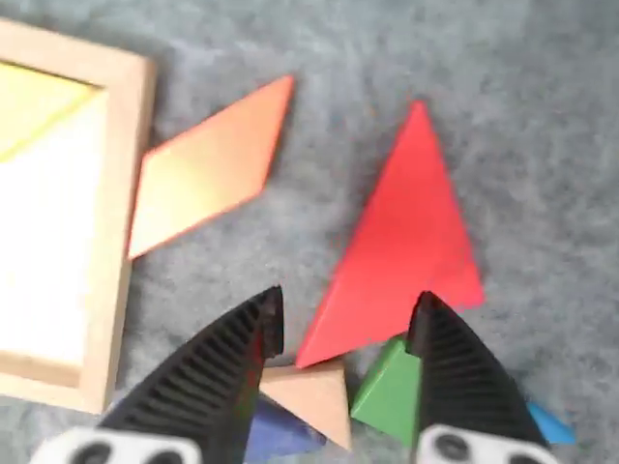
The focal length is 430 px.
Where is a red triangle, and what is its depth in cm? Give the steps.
Position in the image: (400, 251)
Edges: (355, 232), (482, 290)
Size in pixels = sqrt((482 - 355)^2 + (290 - 232)^2) = 140 px
Real size: about 4.7 cm
Distance = focal length * real size / size in pixels = 430 * 4.7 / 140 = 14.4 cm
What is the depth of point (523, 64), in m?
0.128
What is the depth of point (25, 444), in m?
0.175
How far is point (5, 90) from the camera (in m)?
0.123
